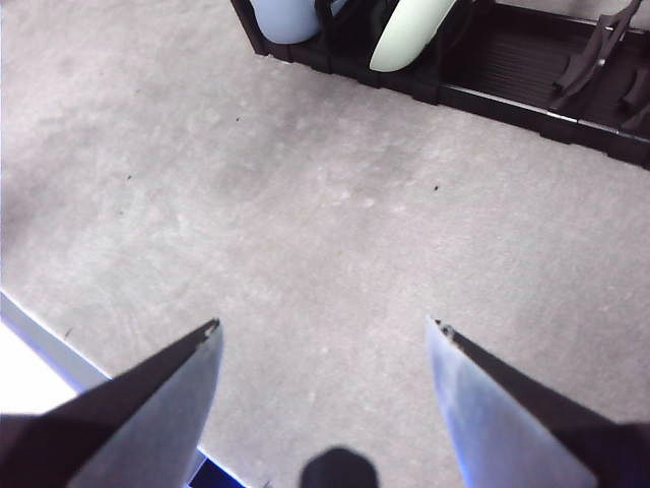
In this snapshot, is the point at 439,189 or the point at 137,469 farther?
the point at 439,189

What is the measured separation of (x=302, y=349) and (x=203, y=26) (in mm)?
419

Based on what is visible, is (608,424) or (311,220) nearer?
(608,424)

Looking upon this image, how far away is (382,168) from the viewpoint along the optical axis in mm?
392

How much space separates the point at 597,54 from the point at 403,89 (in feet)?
0.512

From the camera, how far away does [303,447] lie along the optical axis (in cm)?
30.3

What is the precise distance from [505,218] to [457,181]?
0.160 feet

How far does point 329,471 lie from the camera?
0.954ft

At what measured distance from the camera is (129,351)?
36.8 centimetres

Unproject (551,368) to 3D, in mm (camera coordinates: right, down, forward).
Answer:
(138, 79, 290)

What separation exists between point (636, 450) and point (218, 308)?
0.336 meters

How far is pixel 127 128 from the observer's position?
496 mm

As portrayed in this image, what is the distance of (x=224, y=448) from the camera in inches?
12.40

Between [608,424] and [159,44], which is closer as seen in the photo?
[608,424]

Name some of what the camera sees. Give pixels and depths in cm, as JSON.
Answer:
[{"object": "blue plate", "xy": [285, 18], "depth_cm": 39.6}, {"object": "plate rack", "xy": [528, 76], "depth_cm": 39.1}]

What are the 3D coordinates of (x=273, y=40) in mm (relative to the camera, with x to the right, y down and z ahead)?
(-55, -186, 424)

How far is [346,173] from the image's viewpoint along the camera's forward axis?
0.399 m

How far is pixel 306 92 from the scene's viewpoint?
1.499 feet
